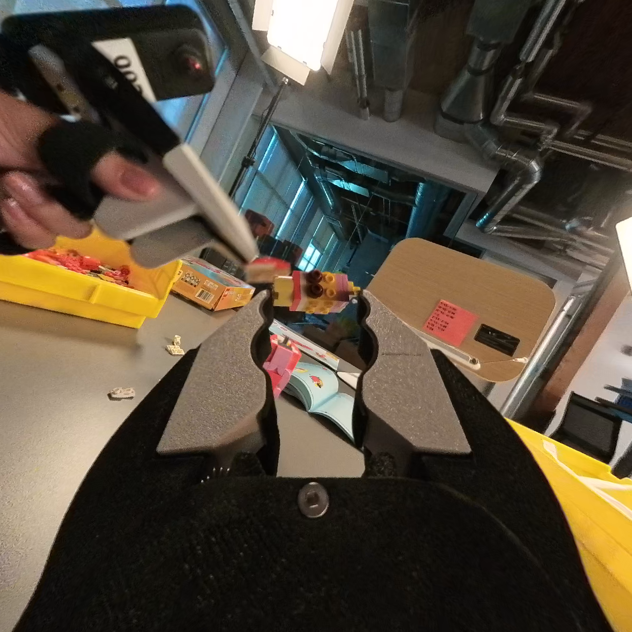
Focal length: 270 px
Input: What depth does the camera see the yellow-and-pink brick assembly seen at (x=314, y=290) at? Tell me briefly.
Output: Roughly 5.2 inches from the viewpoint.
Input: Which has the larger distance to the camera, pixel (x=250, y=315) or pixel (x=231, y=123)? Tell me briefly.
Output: It would be pixel (x=231, y=123).
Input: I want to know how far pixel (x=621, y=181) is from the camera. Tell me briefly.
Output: Estimated at 97.5 inches.
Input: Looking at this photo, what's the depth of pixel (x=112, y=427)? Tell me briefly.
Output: Pixel (x=112, y=427) sits about 7.5 inches away.
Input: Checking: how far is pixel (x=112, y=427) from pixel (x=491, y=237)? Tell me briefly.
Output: About 181.7 inches apart.
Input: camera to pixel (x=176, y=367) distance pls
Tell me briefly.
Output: About 3.4 inches from the camera.
